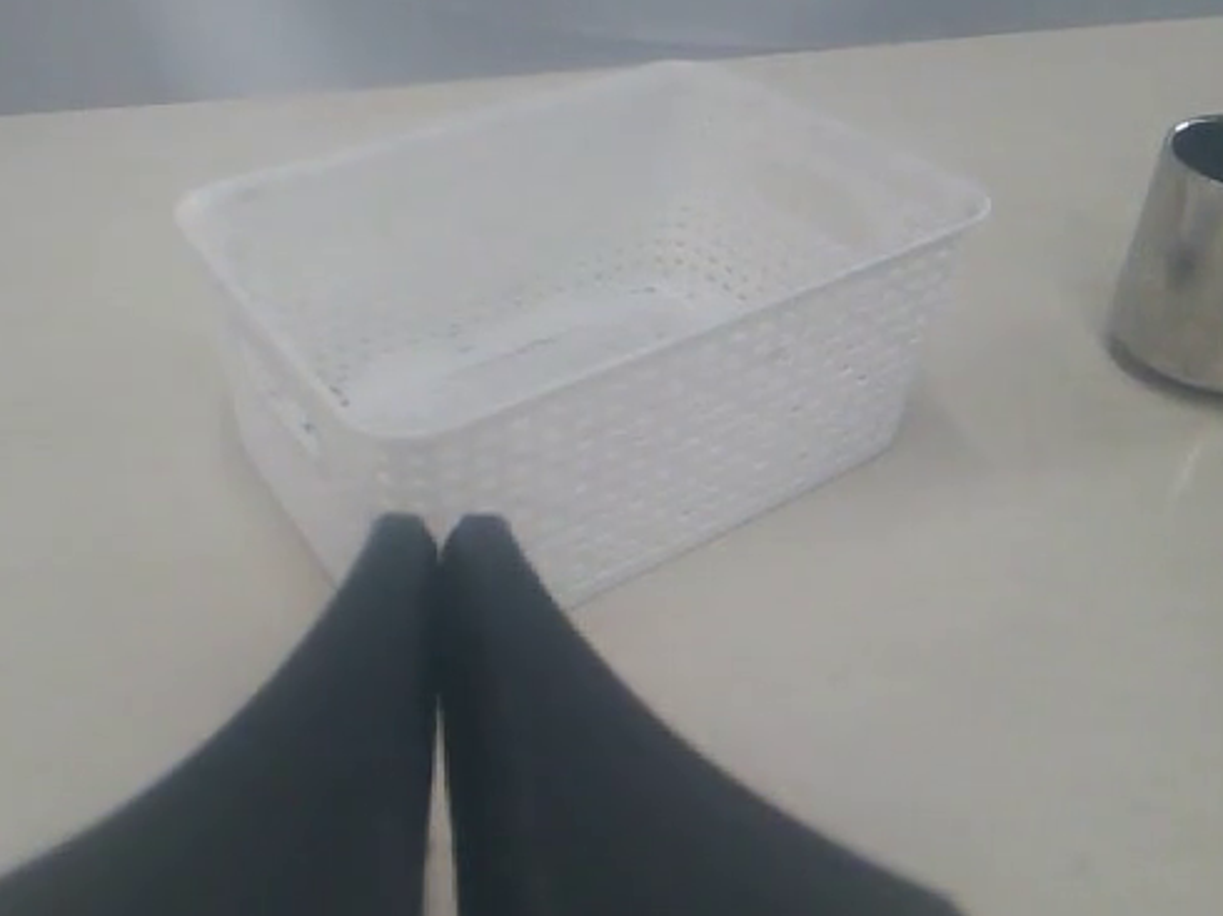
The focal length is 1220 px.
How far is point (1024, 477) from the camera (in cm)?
41.5
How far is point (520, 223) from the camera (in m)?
0.485
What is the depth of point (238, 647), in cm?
36.7
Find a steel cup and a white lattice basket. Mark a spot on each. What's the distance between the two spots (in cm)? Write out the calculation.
Steel cup: pixel (1189, 253), depth ~ 43.3 cm
White lattice basket: pixel (590, 293), depth ~ 52.1 cm
Offset in the image plane ~ 19.9 cm
Depth offset = 52.1 - 43.3 = 8.8 cm
Straight-line distance = sqrt(offset in the image plane**2 + depth offset**2) = sqrt(19.9**2 + 8.8**2) = 21.8 cm
